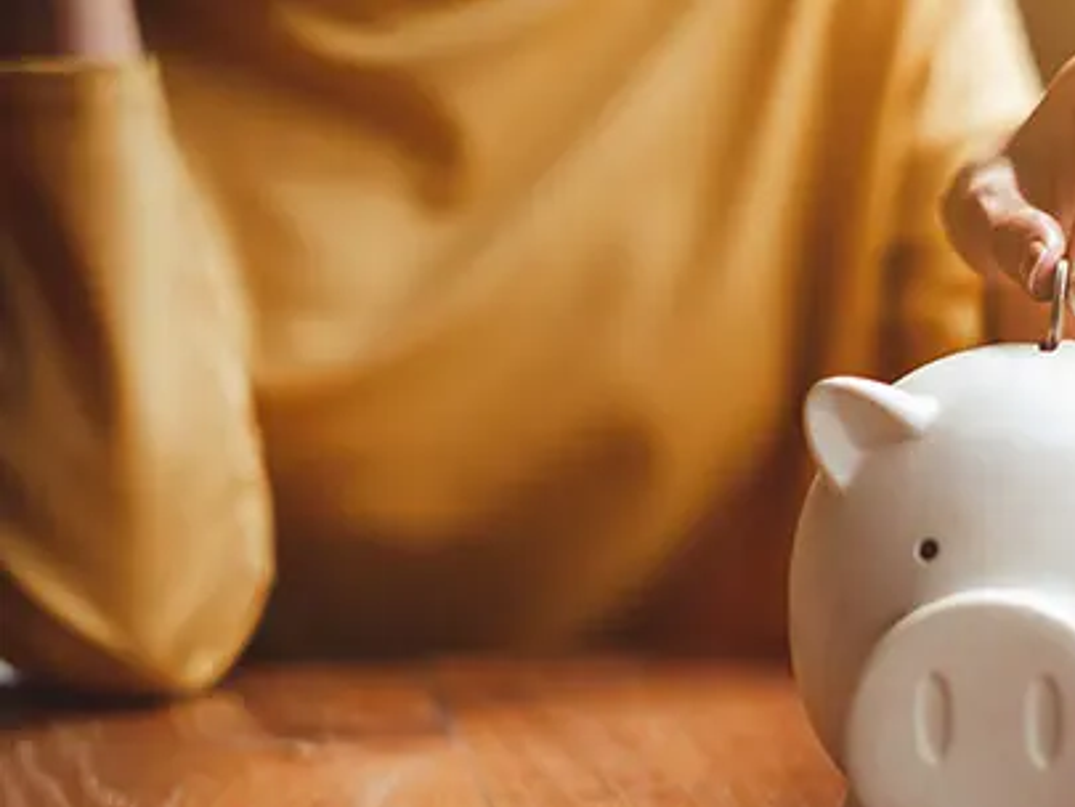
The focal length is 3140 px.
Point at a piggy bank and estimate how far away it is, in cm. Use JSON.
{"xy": [1044, 630], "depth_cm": 74.1}
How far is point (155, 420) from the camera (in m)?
1.07
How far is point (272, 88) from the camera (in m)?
1.15
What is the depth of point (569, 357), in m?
1.15
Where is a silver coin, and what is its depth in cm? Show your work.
Pixel: (1057, 306)
Edges: (1052, 349), (1065, 258)
Apparent size = √((1065 - 1052)² + (349 - 258)²) = 92 px
Physical size ≈ 2.4 cm
Distance from the camera = focal length · physical size / apparent size = 3140 · 2.4 / 92 = 81.9 cm
